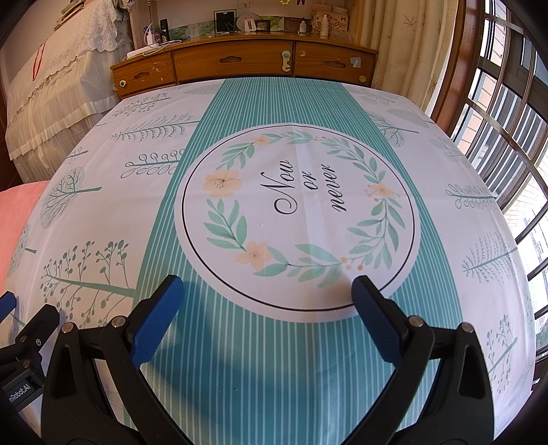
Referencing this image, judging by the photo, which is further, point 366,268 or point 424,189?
point 424,189

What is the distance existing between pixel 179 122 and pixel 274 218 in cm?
18.8

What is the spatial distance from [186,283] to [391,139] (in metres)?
0.26

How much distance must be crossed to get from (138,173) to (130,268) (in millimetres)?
101

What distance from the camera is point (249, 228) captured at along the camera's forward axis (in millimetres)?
132

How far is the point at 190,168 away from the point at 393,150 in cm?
20.9

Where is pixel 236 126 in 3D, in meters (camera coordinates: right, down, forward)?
(-0.035, -0.095, 0.211)

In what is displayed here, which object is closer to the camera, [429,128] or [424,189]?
[424,189]

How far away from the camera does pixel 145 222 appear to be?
13.5cm

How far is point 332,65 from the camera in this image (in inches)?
24.99

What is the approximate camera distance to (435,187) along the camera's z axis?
0.16 m

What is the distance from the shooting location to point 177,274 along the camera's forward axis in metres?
0.11

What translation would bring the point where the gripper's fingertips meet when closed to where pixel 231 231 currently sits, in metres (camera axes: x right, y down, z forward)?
(-0.025, -0.025, 0.001)

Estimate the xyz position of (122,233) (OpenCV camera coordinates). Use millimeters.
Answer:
(-110, 16, 128)

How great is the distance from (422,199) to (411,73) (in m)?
0.57

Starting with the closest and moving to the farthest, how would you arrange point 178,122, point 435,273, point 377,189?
point 435,273 < point 377,189 < point 178,122

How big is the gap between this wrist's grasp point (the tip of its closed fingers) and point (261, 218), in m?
0.03

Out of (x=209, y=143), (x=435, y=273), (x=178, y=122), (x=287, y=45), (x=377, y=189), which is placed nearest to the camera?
(x=435, y=273)

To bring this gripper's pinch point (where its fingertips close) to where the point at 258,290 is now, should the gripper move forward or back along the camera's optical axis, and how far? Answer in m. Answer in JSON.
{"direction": "back", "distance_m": 0.022}

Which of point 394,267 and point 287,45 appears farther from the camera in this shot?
point 287,45

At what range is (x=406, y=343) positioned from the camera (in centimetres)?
4.9

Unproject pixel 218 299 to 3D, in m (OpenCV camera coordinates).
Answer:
(-0.028, 0.047, 0.104)

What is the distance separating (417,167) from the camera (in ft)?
0.58

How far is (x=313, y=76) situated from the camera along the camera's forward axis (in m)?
0.69

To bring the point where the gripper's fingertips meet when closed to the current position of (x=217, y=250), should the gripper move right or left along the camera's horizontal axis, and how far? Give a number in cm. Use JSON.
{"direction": "left", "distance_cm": 3.2}

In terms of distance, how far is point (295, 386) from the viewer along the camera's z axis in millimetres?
75
